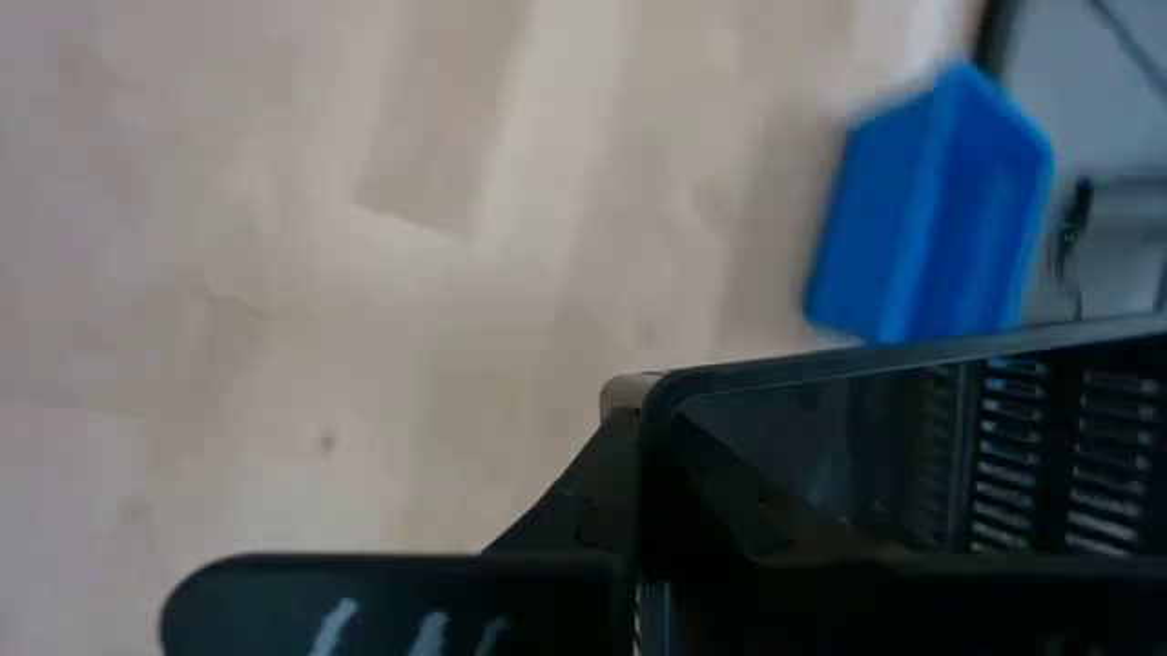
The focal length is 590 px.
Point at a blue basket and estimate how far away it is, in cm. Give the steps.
Position in the image: (941, 226)
Endpoints: (836, 182), (1038, 232)
Span in the image = sqrt((1038 - 836)^2 + (232 - 182)^2) = 208 px
Real span ≈ 12.5 cm
Distance = focal length * real span / span in the image = 590 * 12.5 / 208 = 35.5 cm
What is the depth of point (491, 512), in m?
0.26
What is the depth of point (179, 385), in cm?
20.1
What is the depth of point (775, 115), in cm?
32.0
